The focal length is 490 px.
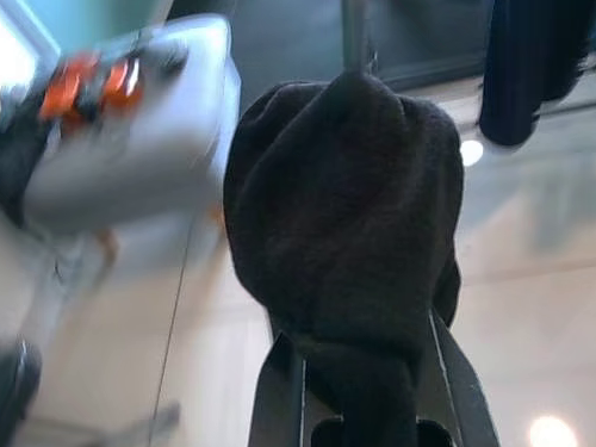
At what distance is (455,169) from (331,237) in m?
0.029

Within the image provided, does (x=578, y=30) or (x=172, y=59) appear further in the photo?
(x=172, y=59)

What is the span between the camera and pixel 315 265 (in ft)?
0.231

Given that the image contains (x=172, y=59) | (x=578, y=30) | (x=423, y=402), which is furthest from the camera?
(x=172, y=59)

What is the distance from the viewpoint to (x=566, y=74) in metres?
0.856

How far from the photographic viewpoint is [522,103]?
2.969 feet

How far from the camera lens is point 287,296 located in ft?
0.231

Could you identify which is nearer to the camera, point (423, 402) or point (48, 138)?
point (423, 402)

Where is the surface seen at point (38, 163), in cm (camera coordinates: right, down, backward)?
(-51.9, -12.0, -99.6)

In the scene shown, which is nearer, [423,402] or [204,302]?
[423,402]

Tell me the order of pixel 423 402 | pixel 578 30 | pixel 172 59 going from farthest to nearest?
pixel 172 59 > pixel 578 30 > pixel 423 402

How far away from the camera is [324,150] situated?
3.05 inches

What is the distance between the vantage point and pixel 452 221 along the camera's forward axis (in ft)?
0.275

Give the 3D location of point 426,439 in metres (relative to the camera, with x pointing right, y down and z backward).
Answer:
(0.017, 0.029, -0.065)

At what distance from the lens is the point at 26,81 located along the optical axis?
1.177 m

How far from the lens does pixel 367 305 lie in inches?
2.57

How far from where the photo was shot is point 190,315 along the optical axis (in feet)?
3.697

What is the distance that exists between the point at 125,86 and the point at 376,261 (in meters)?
1.097

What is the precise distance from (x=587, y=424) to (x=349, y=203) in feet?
2.930

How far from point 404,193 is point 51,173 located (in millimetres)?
1050

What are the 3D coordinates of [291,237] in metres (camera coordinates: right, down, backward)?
(-0.001, 0.002, -0.074)
